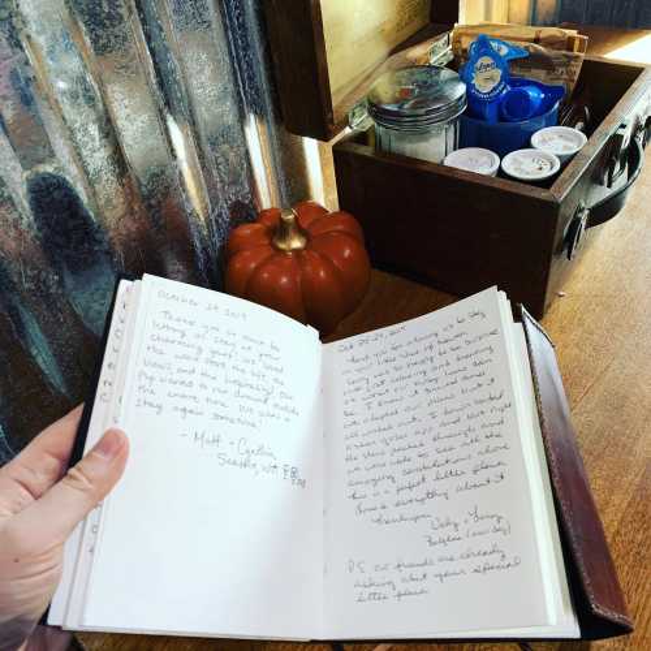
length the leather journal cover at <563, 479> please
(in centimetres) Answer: 28.5cm
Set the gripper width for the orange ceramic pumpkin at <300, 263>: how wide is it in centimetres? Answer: 10.3cm
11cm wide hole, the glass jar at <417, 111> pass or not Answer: yep
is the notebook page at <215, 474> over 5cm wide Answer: yep
